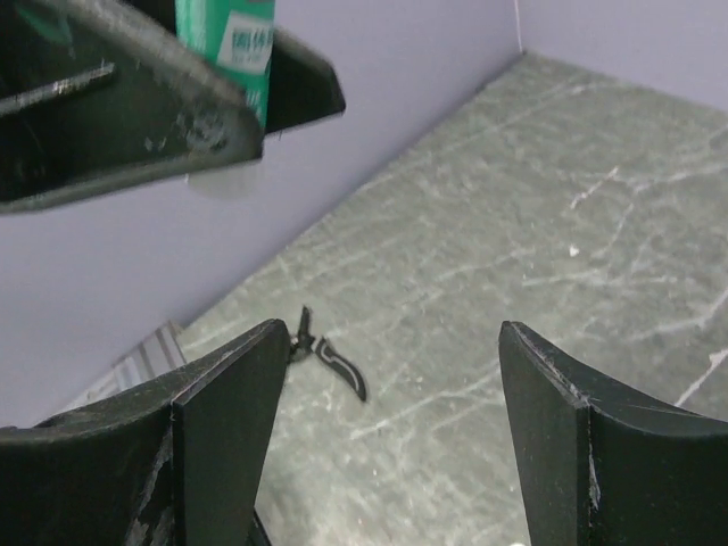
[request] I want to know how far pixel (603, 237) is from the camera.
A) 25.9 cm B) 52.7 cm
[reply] B)
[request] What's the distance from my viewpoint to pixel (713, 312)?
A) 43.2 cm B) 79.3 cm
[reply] A)
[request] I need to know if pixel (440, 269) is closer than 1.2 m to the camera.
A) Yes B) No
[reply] A)
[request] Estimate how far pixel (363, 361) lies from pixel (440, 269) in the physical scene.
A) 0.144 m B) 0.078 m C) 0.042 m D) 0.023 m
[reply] A)
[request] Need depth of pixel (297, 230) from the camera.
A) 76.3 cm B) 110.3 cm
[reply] A)
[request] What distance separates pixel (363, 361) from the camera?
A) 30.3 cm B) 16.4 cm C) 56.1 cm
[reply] C)
